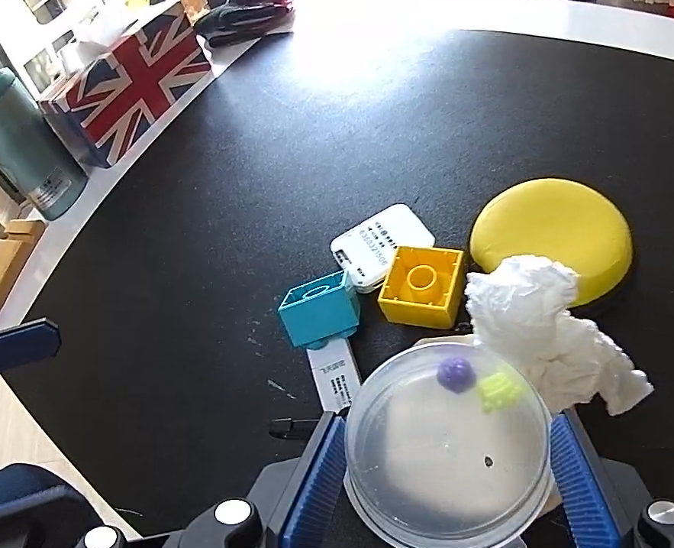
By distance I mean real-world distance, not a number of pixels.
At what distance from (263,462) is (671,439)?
0.18m

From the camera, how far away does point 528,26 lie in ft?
1.15

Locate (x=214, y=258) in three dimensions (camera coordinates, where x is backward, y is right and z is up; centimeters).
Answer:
(-29.0, -7.8, 1.0)

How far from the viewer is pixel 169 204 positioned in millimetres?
347

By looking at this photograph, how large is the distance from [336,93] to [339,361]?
23.9 cm

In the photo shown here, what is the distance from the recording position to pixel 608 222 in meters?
0.18

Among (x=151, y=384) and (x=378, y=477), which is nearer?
(x=378, y=477)

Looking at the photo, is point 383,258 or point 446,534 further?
point 383,258

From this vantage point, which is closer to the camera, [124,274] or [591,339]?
[591,339]

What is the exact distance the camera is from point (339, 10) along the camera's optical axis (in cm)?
47.9

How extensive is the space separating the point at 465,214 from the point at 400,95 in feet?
0.44

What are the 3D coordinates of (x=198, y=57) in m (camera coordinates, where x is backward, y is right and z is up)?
(-0.469, -0.164, 0.236)

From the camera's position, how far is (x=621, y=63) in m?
0.29

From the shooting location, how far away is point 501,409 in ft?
0.40

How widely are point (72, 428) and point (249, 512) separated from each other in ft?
0.80

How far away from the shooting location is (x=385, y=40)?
1.304 feet

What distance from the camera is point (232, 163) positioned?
0.35m

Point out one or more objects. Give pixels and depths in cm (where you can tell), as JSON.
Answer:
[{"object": "Union Jack tissue box", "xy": [130, 79], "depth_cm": 41.1}, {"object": "clear plastic lid", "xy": [450, 450]}]
